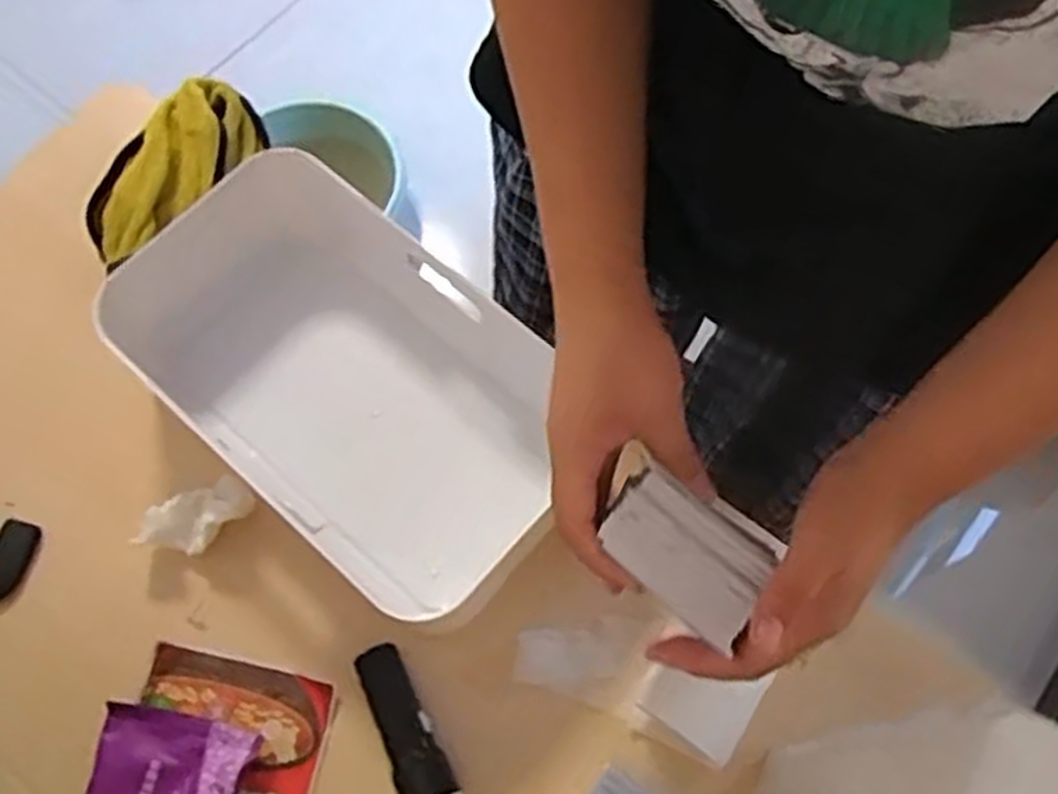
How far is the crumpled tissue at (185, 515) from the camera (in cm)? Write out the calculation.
Edge pixels: (134, 543), (250, 490)
Physical size ≈ 7.9 cm
Size in pixels = √((250 - 134)² + (543 - 490)²) = 128 px
Focal length ≈ 930 px
Depth = focal length · physical size / size in pixels = 930 · 7.9 / 128 = 57.4 cm
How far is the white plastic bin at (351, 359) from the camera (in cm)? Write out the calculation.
Edge pixels: (183, 214), (532, 548)
Physical size ≈ 30.9 cm
Size in pixels = √((532 - 183)² + (548 - 214)²) = 483 px
Depth = focal length · physical size / size in pixels = 930 · 30.9 / 483 = 59.5 cm
